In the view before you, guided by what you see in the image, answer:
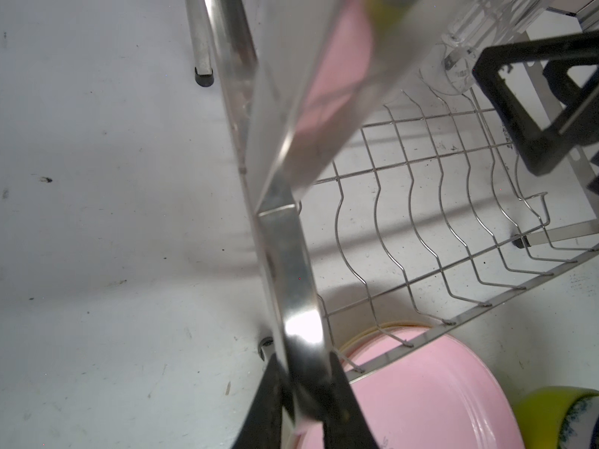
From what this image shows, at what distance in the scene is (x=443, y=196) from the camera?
0.263 metres

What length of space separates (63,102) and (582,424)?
17.64 inches

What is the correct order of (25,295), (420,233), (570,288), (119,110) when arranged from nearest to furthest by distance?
(25,295), (119,110), (420,233), (570,288)

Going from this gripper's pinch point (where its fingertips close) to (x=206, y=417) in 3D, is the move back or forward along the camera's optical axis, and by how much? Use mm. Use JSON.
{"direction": "forward", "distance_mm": 86}

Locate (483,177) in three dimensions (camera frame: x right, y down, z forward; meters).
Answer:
(0.213, -0.051, 0.288)

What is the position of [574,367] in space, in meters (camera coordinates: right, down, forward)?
(0.312, 0.152, 0.286)

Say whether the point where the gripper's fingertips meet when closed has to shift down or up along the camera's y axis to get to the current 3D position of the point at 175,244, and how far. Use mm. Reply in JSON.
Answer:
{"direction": "up", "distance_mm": 34}

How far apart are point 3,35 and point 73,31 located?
45 millimetres

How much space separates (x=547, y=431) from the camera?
0.652ft

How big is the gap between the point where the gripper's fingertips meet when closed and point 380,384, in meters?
0.132

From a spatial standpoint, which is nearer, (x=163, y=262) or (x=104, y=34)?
(x=163, y=262)

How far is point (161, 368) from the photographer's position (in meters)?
0.179

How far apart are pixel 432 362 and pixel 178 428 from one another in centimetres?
19.4

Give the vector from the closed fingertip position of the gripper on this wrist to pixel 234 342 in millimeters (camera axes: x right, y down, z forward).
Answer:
(-49, 35, 100)

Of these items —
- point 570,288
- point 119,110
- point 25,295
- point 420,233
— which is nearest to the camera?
point 25,295

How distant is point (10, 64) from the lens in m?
0.190

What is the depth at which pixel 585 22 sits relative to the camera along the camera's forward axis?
1.590 ft

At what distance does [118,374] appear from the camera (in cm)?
17.2

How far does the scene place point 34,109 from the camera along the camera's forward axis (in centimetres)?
18.9

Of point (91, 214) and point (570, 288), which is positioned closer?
point (91, 214)

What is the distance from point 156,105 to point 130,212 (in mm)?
88

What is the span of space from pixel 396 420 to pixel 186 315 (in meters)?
0.175

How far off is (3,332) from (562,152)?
33.2cm

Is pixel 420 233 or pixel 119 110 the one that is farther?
pixel 420 233

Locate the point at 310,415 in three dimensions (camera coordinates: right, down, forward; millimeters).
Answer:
(3, 47, 67)

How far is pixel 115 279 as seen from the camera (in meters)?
0.182

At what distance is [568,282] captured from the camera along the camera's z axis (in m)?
0.310
